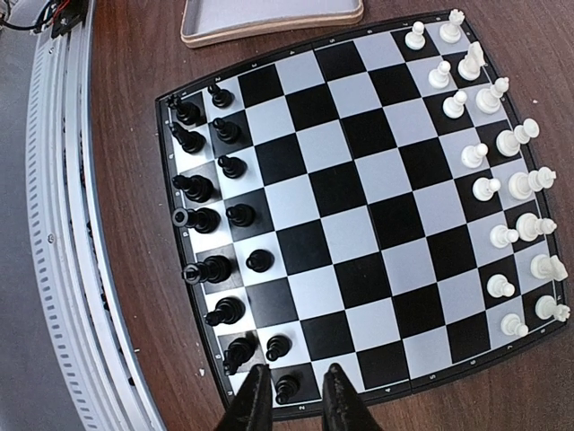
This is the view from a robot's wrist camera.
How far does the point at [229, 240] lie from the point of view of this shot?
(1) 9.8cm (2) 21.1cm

(2) 21.1cm

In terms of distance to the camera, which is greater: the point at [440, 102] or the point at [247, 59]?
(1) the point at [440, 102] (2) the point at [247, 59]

(2) the point at [247, 59]

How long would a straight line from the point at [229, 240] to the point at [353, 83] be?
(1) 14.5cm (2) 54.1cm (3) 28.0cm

(1) 14.5cm

